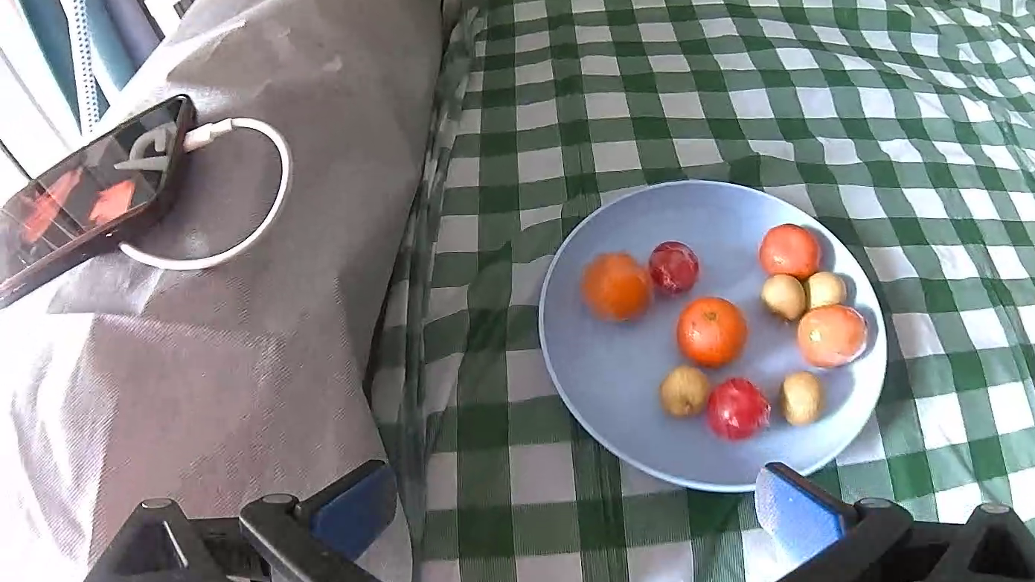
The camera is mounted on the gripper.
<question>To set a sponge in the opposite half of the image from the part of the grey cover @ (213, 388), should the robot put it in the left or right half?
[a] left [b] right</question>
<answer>[b]</answer>
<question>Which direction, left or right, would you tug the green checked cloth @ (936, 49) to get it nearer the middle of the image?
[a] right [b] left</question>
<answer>[b]</answer>
